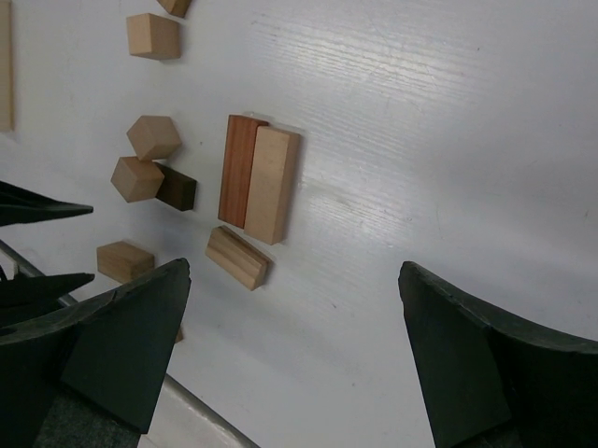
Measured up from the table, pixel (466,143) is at 0 millimeters.
